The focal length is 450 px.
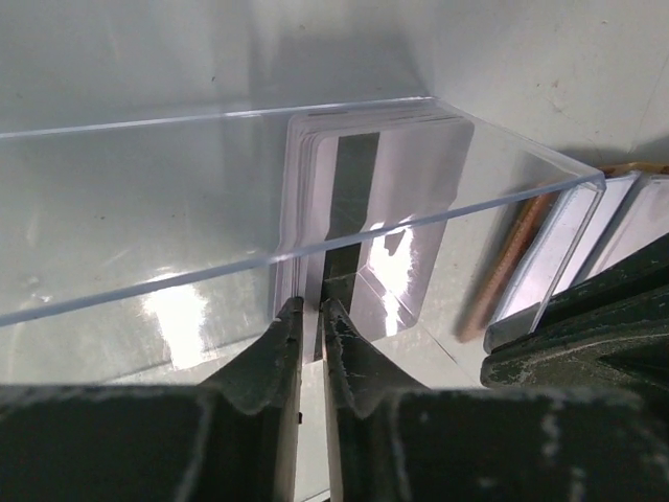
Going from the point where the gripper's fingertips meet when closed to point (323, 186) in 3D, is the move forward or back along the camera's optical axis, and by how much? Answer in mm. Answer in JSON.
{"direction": "back", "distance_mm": 23}

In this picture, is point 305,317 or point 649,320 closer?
point 649,320

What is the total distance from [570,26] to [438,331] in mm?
149

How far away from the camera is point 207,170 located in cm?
12.5

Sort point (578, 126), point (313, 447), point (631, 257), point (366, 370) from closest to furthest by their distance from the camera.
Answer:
1. point (366, 370)
2. point (631, 257)
3. point (578, 126)
4. point (313, 447)

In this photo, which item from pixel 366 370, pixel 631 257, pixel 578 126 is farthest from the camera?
pixel 578 126

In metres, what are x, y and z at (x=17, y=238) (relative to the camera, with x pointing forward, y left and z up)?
(0.110, 0.080, 0.003)

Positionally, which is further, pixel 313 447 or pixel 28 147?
pixel 313 447

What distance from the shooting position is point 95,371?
145 millimetres

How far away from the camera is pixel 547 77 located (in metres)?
0.17

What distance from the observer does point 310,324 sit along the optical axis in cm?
14.6

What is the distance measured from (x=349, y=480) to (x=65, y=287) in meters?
0.10

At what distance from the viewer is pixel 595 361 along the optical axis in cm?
12.9

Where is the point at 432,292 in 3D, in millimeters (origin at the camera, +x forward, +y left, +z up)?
(218, -47, -20)

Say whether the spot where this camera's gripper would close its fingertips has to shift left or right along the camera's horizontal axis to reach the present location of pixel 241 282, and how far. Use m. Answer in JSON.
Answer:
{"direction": "left", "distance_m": 0.025}

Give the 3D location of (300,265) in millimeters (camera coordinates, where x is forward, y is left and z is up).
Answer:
(141, 11, -4)

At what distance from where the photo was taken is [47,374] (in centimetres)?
13.7

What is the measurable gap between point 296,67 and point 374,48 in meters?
0.03

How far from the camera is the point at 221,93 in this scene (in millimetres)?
115

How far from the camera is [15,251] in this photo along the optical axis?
0.11 metres

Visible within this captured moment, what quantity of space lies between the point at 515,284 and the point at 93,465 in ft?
0.76

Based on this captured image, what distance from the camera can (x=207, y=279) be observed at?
5.77 inches

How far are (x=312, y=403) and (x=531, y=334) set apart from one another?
0.393 ft

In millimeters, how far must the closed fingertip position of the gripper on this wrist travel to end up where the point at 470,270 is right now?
105

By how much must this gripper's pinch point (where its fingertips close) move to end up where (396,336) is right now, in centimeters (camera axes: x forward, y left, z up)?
(7.6, -3.8, -2.3)

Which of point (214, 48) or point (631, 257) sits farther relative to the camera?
point (631, 257)

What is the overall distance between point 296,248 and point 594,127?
0.511 feet
